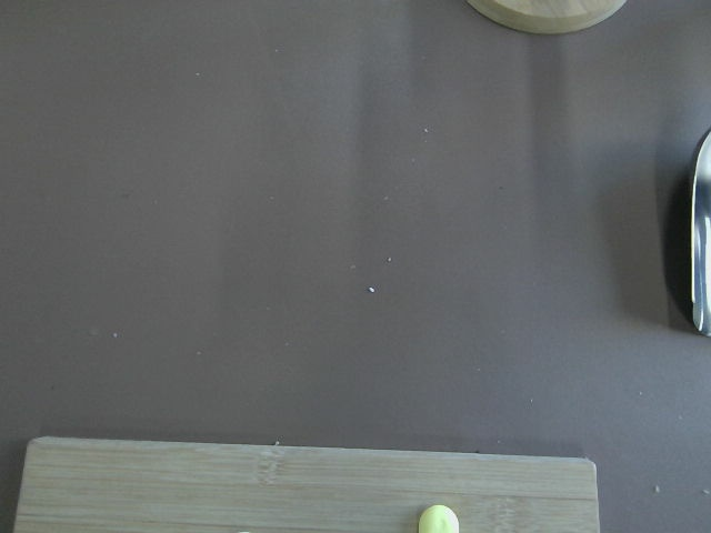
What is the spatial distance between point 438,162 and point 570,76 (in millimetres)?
117

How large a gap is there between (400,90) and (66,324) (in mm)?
276

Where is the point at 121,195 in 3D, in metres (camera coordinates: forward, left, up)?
(0.352, 0.161, 0.047)

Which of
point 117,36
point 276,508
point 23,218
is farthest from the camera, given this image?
point 117,36

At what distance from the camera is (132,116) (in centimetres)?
36.5

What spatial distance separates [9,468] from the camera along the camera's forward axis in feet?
1.024

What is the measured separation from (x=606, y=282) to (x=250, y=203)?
24.0 centimetres

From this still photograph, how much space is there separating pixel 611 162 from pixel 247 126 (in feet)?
0.832

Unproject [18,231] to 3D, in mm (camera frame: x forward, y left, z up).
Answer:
(347, 229, 23)

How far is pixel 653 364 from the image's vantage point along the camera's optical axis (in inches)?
12.64

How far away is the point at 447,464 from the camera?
29.4cm

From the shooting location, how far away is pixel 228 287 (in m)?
0.337

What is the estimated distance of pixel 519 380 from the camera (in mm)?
320

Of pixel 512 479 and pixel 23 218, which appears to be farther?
pixel 23 218

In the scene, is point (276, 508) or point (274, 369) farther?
point (274, 369)

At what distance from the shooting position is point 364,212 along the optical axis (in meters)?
0.347

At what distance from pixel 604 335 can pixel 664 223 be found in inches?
3.48

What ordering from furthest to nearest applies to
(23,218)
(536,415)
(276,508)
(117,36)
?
(117,36) > (23,218) > (536,415) > (276,508)

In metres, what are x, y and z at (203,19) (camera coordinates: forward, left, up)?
(0.383, 0.114, 0.183)

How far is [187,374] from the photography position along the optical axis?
0.324 meters

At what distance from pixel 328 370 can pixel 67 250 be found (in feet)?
0.633

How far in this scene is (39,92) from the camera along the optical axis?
0.371 metres
